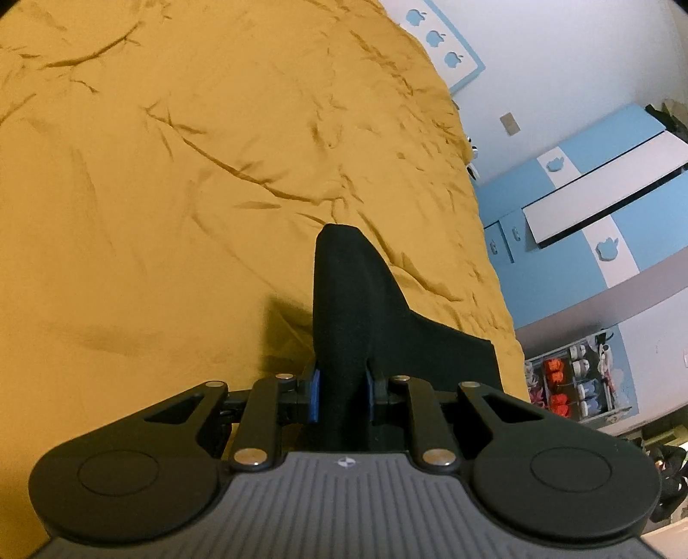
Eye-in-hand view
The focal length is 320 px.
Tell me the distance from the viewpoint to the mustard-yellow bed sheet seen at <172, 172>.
Relative to the camera, the mustard-yellow bed sheet seen at <172, 172> sits at a depth of 17.5 centimetres.

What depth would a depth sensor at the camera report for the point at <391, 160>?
The distance from the camera to the point at <391, 160> comes out to 55.8 centimetres.

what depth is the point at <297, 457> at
Relative to the camera, the point at <297, 457> sits at a depth of 6.1 centimetres.

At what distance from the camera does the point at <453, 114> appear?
The point at <453, 114> has a depth from the camera of 120.6 centimetres.

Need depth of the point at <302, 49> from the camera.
The camera sees the point at <302, 49> at a depth of 52.3 centimetres.

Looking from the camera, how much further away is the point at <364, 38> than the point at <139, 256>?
Relative to the camera, the point at <364, 38> is deeper than the point at <139, 256> by 87.5 centimetres.

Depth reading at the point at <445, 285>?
The point at <445, 285> appears at a camera distance of 45.3 centimetres.

